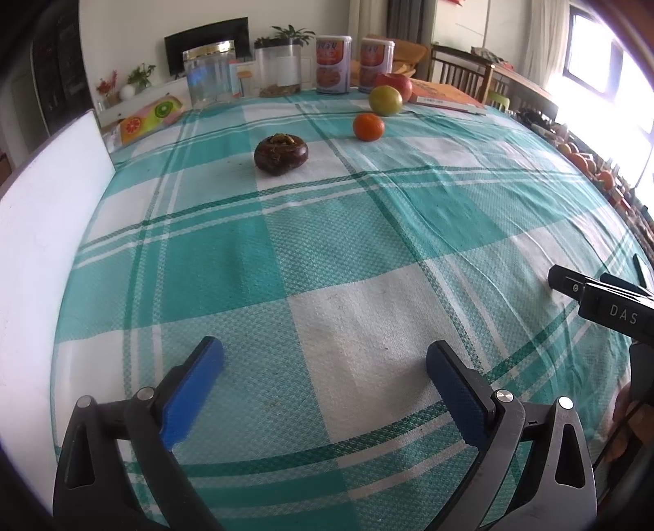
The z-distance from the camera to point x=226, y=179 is 19.6 cm.
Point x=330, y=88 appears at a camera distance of 36.9 cm.
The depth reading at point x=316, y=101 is 34.1 cm.
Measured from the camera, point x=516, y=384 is 9.6 cm away.
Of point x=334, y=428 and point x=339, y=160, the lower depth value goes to point x=334, y=428.
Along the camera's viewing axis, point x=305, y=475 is 7.8 cm out.
